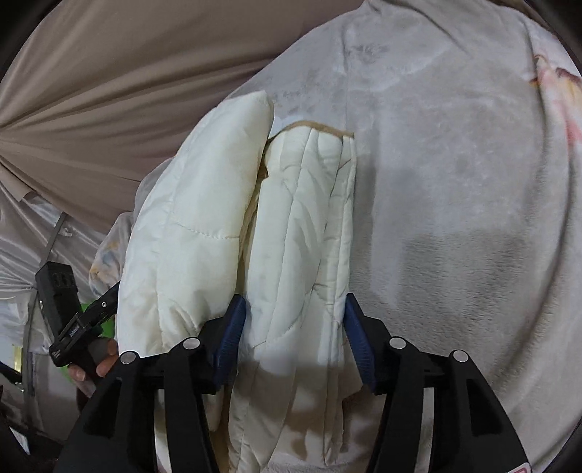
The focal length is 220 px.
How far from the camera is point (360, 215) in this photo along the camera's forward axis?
0.525 ft

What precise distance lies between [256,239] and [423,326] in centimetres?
10.3

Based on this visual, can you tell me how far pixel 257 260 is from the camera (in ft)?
0.346

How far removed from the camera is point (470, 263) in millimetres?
97

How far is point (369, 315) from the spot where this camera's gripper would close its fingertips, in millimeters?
48

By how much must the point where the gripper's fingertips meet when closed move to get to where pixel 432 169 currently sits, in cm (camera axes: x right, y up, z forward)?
(9.9, 9.0, 0.2)

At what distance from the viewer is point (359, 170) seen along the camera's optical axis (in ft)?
0.566

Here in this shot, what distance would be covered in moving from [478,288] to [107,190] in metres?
1.023

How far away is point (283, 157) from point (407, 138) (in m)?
0.112

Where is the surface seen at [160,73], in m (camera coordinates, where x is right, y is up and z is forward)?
(-0.293, 0.381, 0.328)

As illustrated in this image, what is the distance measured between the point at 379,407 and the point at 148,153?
0.783 metres

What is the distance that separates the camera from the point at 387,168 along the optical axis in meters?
0.157

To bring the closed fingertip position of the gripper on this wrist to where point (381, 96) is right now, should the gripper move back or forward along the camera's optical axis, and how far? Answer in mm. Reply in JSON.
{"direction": "forward", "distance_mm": 48}

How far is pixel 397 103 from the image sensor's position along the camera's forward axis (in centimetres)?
16.4

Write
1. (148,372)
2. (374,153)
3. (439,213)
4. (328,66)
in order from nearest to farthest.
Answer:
1. (148,372)
2. (439,213)
3. (374,153)
4. (328,66)

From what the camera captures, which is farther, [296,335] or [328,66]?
[328,66]

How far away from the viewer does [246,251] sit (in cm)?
11.3

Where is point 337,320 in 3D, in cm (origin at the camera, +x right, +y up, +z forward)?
(2.2, -3.8, 10.4)

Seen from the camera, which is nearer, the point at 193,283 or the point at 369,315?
the point at 193,283

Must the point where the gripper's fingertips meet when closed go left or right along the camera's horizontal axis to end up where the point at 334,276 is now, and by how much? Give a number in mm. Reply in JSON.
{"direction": "right", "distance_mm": 20}

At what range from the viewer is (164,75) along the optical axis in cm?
33.7

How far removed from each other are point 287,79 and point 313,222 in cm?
31.8

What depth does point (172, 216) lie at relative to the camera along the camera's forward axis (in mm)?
114

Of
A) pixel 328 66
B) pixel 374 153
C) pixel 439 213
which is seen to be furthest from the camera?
pixel 328 66

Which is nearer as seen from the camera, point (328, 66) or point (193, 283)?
point (193, 283)

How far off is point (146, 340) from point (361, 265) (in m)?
0.142

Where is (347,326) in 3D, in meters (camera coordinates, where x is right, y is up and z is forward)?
(0.027, -0.040, 0.102)
